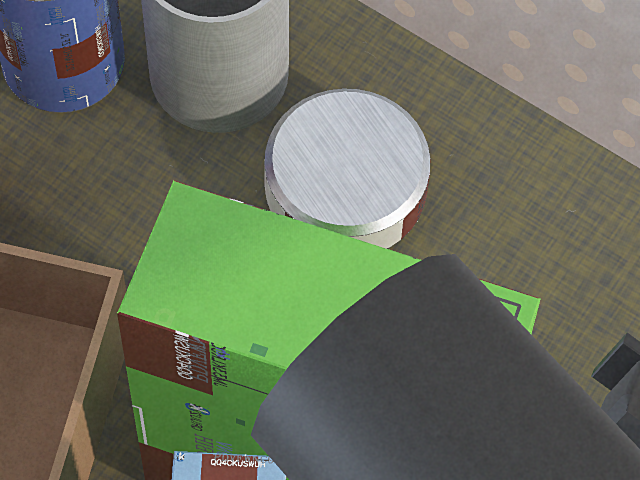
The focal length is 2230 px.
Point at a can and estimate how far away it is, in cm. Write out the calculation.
Position in the image: (349, 166)
Endpoints: (270, 135), (427, 186)
Span in the image = sqrt((427 - 270)^2 + (186 - 135)^2) = 165 px
True span ≈ 8.5 cm
Depth = focal length * true span / span in the image = 2230 * 8.5 / 165 = 114.9 cm
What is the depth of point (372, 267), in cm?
91.4
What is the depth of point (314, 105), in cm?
114.9
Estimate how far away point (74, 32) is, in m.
1.111
